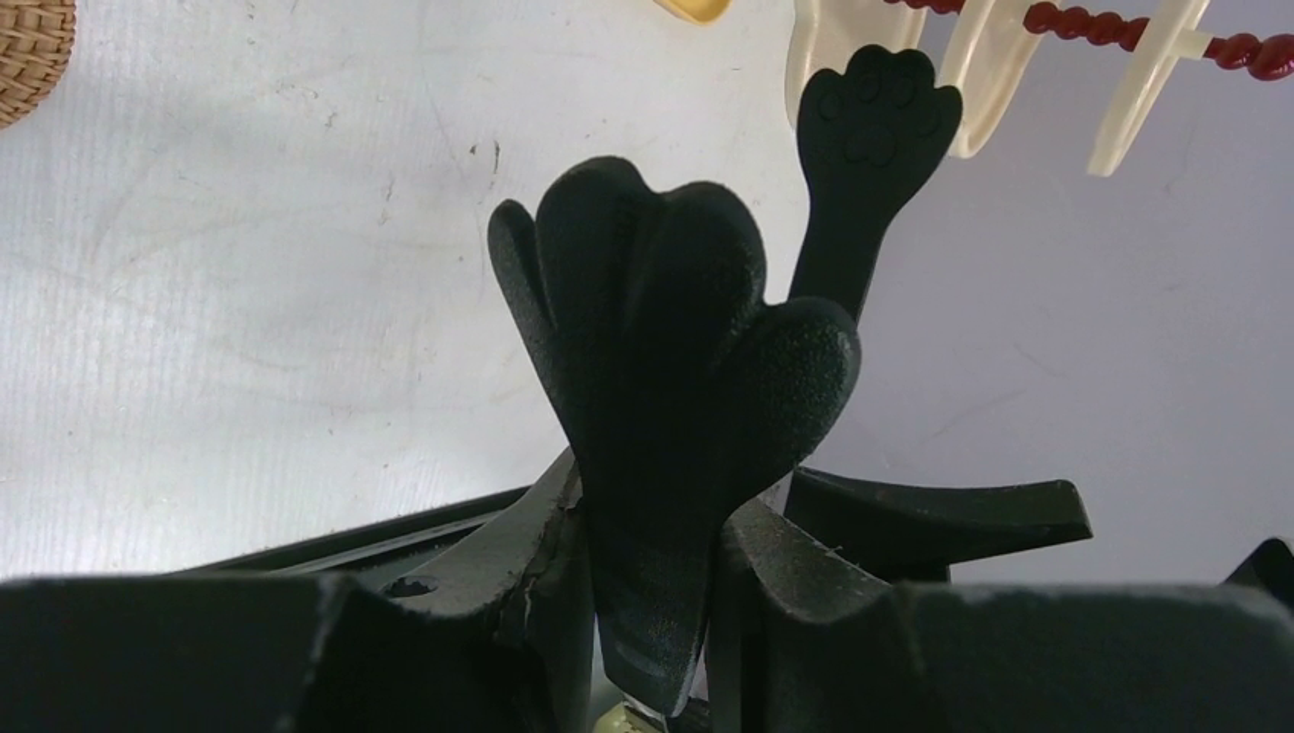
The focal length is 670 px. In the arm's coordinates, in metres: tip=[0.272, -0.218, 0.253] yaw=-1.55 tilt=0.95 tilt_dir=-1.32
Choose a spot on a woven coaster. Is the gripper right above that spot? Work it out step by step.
Woven coaster: at (41, 61)
Spot straight below the gripper: (178, 195)
Error right in the image ≈ -0.019 m
Error up in the image ≈ 0.052 m
Image right, in the arm's axes = (cos(yaw), sin(yaw)) = (cos(-1.55), sin(-1.55)) = (0.021, -1.000)
Image up, in the arm's axes = (-sin(yaw), cos(yaw)) = (1.000, 0.021)
Move = error right × image right + error up × image up = -0.019 × (0.021, -1.000) + 0.052 × (1.000, 0.021) = (0.052, 0.020) m
New position = tip + move = (0.272, -0.218) + (0.052, 0.020) = (0.324, -0.198) m
Distance to move = √(0.052² + 0.020²) = 0.056 m
Lined up (within 0.02 m)? 0.056 ≥ 0.02, so no
